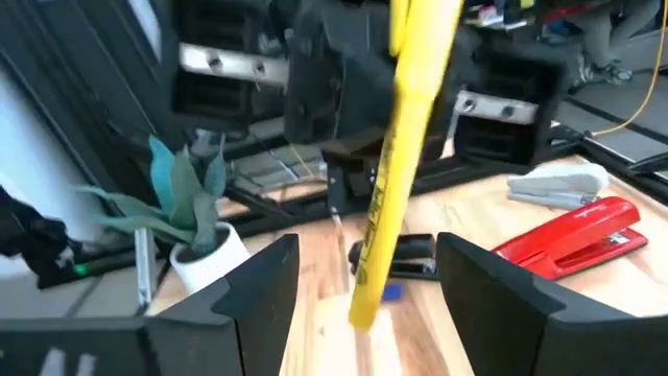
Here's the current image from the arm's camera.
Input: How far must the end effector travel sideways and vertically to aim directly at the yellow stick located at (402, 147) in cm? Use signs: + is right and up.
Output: 0.7, 3.3
